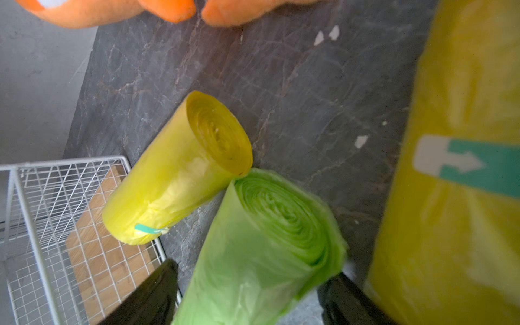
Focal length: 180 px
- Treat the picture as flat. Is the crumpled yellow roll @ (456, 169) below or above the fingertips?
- Above.
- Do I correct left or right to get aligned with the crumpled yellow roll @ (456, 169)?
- Right.
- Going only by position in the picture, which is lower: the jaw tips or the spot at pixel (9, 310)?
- The spot at pixel (9, 310).
